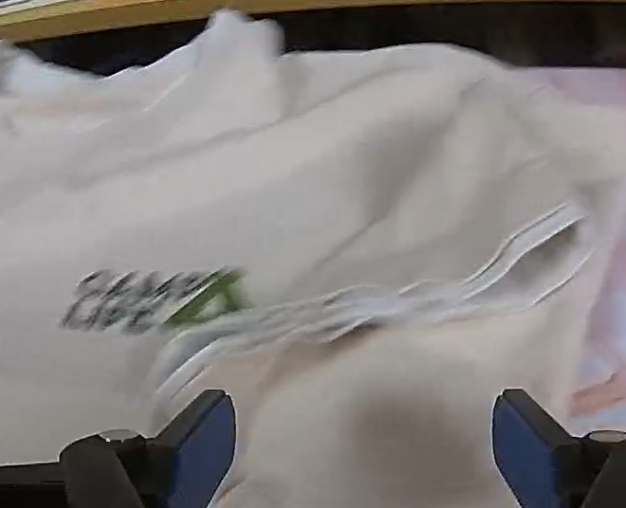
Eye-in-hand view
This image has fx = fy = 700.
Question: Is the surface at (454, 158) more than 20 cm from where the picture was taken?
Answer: yes

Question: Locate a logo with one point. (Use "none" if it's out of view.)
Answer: (156, 298)

